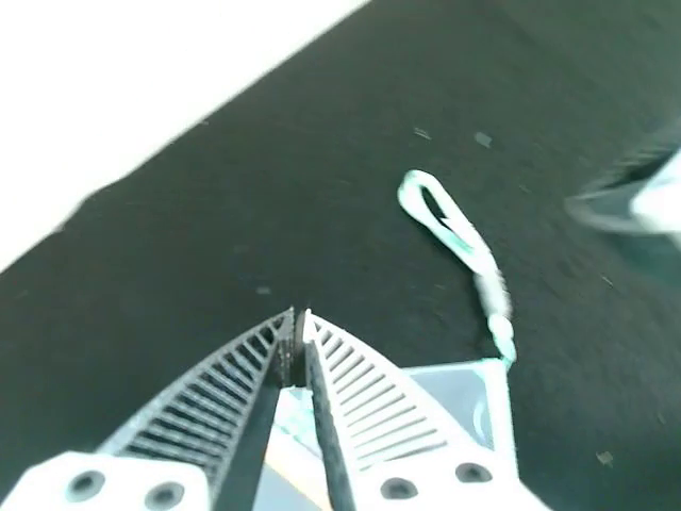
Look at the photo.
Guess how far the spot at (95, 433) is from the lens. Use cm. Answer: 38.6 centimetres
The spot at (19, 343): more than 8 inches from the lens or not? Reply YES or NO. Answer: YES
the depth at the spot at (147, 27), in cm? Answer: 40.3 centimetres
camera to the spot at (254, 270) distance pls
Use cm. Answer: 38.9 centimetres
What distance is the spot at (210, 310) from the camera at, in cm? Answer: 38.9 centimetres
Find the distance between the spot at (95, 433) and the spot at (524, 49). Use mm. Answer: 454 millimetres
